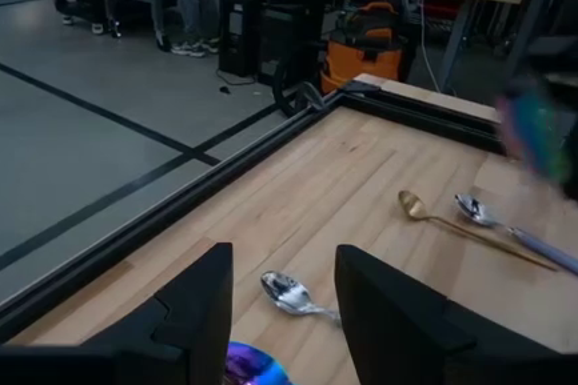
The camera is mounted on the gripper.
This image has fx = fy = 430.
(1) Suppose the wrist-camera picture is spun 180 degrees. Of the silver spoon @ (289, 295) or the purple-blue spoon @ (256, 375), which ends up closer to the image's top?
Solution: the purple-blue spoon
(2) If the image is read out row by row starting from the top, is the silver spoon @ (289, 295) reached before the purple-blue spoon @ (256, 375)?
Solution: yes
